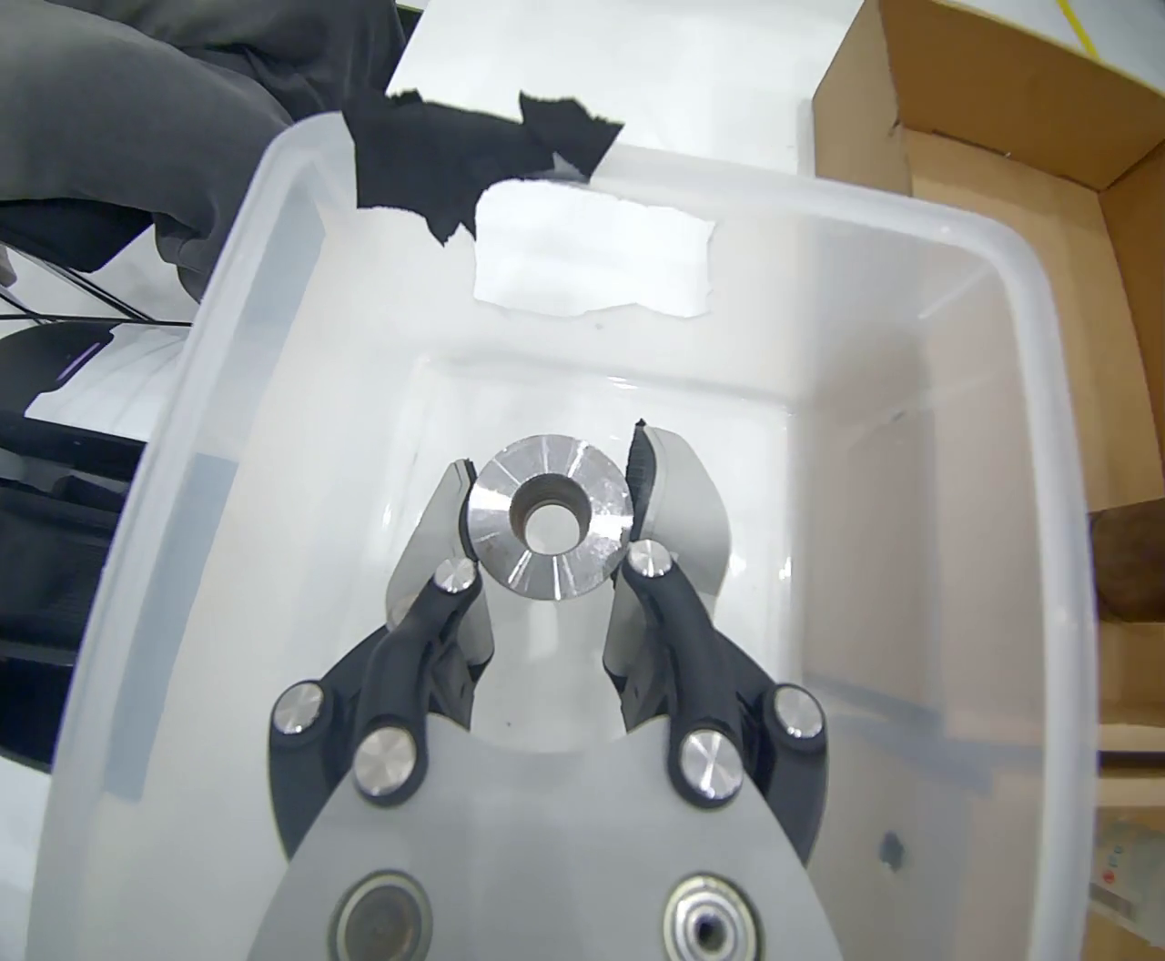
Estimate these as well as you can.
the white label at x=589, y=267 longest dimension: 0.070 meters
